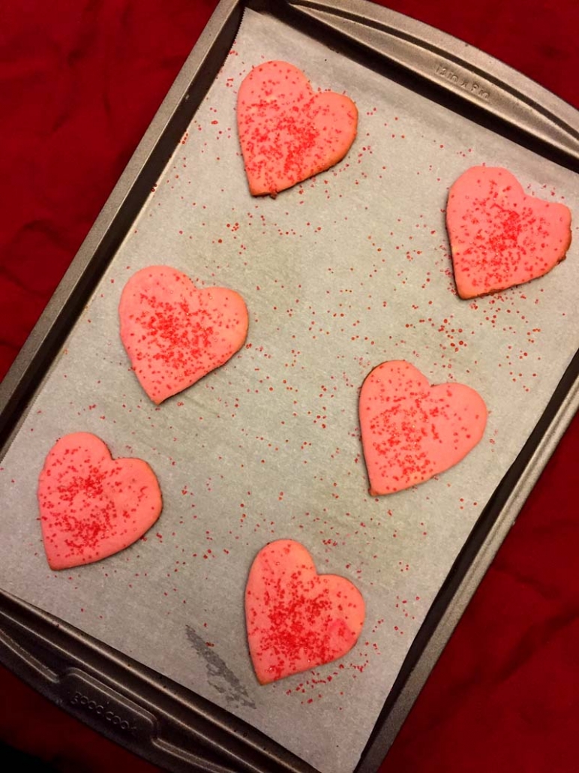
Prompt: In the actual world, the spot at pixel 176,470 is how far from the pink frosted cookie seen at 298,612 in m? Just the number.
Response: 0.106

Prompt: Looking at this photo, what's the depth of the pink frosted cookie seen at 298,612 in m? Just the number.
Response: 0.543

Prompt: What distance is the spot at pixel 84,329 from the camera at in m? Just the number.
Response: 0.550

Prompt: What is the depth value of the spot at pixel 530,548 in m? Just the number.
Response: 0.613

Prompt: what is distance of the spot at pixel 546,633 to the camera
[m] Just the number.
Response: 0.615

